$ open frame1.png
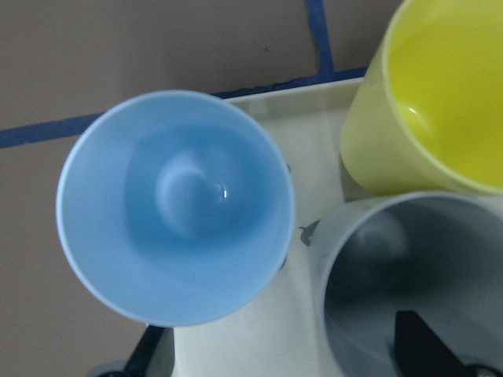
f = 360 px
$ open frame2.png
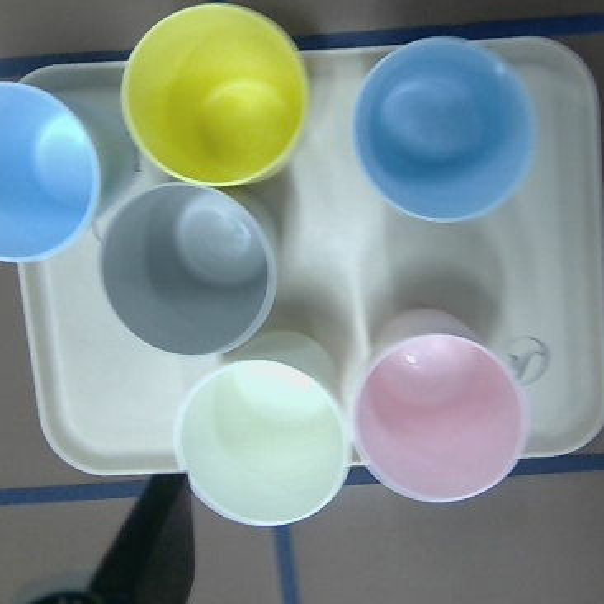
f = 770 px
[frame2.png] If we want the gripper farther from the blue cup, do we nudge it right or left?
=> Left
